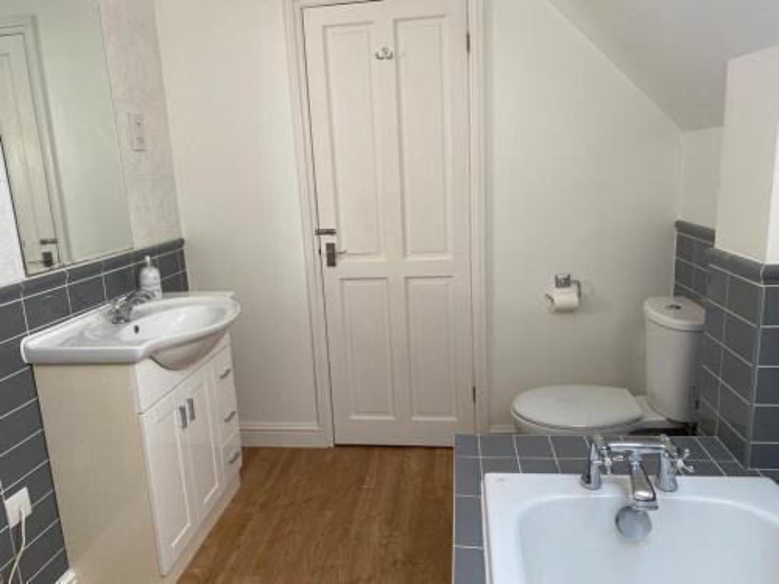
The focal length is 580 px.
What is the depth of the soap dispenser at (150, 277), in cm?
234.0
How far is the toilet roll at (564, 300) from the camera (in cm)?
252.3
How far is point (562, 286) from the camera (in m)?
2.596
